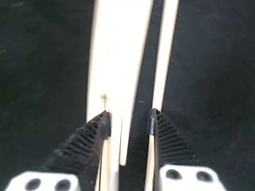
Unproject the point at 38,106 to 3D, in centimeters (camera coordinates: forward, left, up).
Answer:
(12.7, 6.1, -0.9)

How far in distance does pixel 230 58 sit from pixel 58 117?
12.7 centimetres

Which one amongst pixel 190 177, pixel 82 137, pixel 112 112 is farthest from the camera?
pixel 112 112

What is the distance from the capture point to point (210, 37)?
0.395 ft

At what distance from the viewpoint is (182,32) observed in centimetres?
11.9

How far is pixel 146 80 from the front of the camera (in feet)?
0.408

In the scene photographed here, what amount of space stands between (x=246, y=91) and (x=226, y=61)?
2.8 centimetres

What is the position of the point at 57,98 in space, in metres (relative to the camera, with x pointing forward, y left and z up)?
(0.126, 0.047, -0.004)

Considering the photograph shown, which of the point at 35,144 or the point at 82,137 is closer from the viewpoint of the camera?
the point at 82,137

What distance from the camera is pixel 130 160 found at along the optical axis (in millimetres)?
139

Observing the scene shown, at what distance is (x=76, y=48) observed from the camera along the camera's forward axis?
118 mm

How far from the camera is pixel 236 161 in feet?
0.478

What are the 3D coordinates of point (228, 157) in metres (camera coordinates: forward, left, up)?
(0.145, -0.082, -0.052)

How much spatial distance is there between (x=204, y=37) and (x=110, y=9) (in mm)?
64

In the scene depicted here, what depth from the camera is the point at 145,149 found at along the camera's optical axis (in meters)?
0.139

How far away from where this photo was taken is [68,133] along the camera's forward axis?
13.2 cm

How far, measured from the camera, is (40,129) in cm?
13.1

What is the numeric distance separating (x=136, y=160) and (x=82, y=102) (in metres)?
0.062

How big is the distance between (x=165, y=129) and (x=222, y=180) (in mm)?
90

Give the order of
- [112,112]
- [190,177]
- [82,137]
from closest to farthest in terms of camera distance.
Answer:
[190,177] < [82,137] < [112,112]

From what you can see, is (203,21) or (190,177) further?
(203,21)

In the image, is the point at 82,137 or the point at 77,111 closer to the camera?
the point at 82,137
